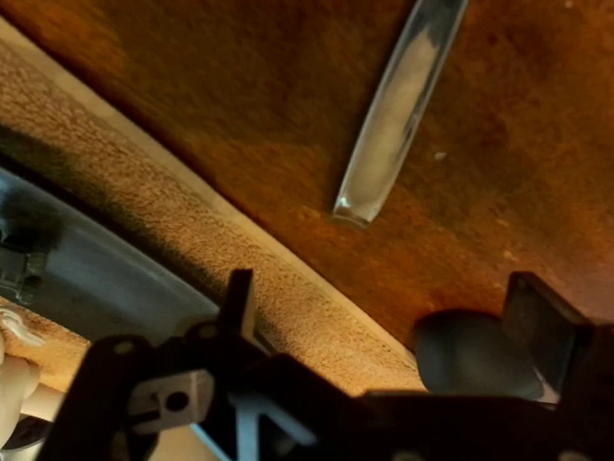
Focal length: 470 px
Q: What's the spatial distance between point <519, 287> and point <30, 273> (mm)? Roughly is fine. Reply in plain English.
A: The straight-line distance between point <519, 287> and point <30, 273> is 199 millimeters.
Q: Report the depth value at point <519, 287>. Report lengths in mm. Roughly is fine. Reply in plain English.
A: The z-distance from the camera to point <519, 287> is 152 millimeters.
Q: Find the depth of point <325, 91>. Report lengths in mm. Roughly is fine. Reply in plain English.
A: Point <325, 91> lies at roughly 142 millimeters from the camera.
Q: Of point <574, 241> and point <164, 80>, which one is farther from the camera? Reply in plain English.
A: Of point <164, 80> and point <574, 241>, the one farther from the camera is point <574, 241>.
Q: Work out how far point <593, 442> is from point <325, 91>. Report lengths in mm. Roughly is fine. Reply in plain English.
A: The real-world distance between point <593, 442> and point <325, 91> is approximately 108 millimeters.
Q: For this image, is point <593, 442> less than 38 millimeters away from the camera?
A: no
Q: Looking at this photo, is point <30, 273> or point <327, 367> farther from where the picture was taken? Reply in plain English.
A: Ranking point <30, 273> and point <327, 367> by depth, the farther comes out as point <327, 367>.
